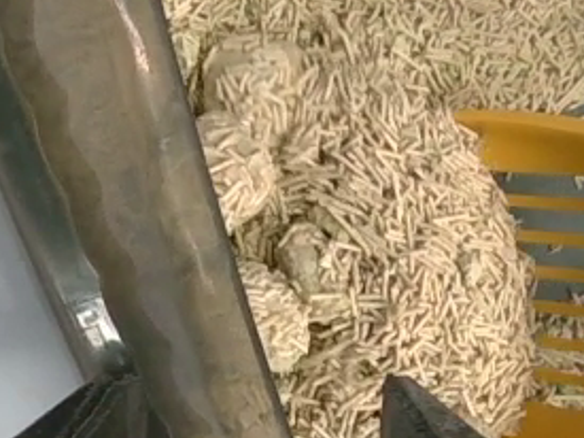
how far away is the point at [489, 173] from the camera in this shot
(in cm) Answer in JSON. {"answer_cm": 26.3}
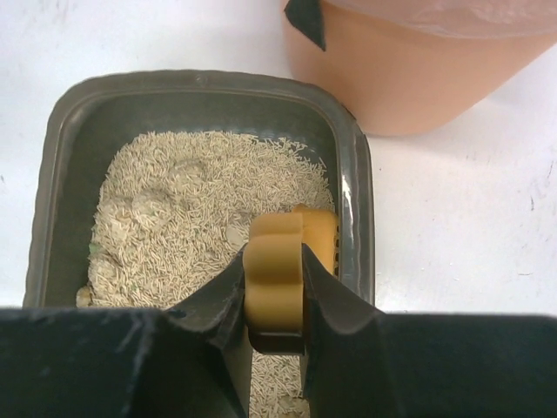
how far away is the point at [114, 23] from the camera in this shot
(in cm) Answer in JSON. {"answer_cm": 36.9}
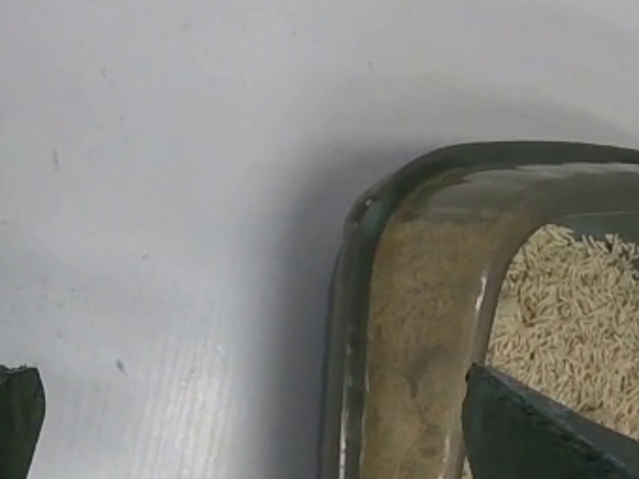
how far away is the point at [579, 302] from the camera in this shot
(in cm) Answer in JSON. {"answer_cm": 38.9}
